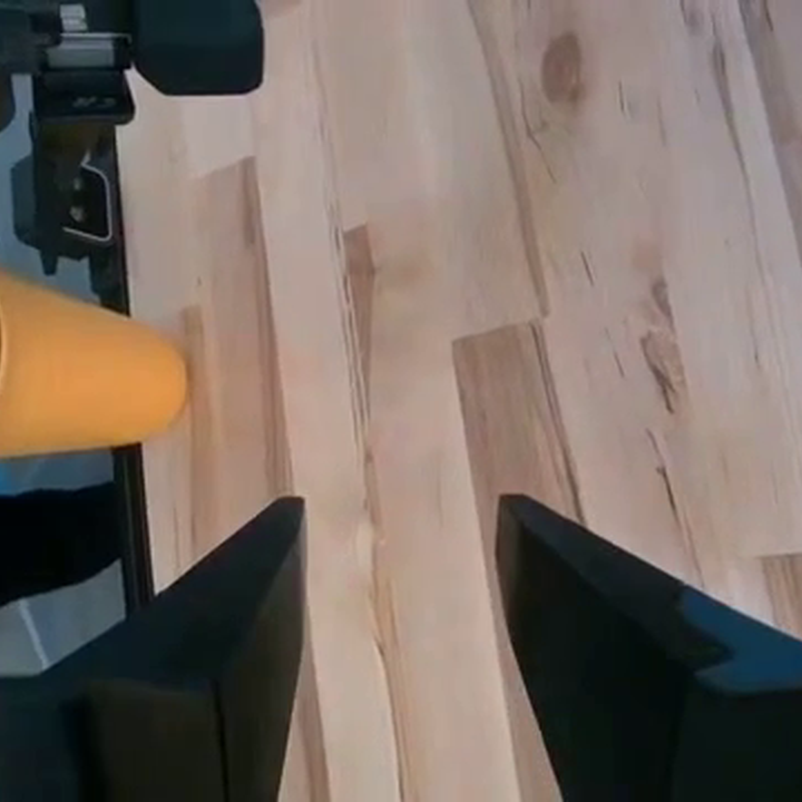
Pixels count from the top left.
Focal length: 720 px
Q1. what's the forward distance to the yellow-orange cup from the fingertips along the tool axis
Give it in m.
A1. Roughly 0.165 m

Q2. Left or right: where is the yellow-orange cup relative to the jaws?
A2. Left

